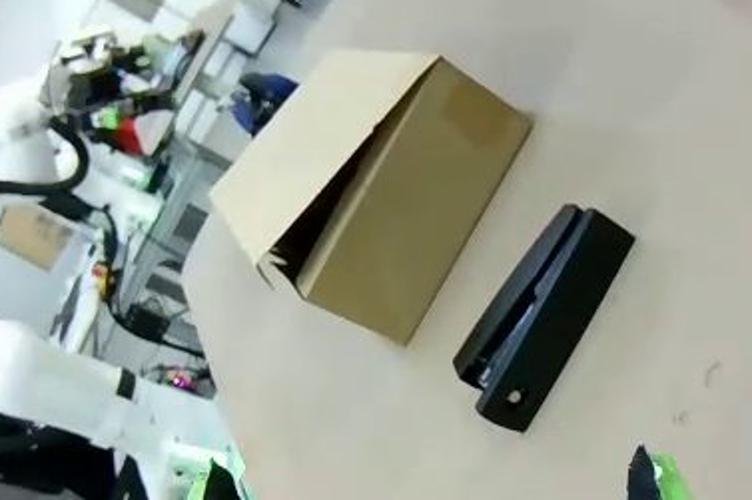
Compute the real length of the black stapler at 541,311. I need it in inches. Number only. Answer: 4.7
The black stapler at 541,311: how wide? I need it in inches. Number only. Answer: 2.0
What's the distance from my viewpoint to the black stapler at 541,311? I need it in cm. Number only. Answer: 36.3
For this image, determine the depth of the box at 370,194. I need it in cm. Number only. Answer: 46.8
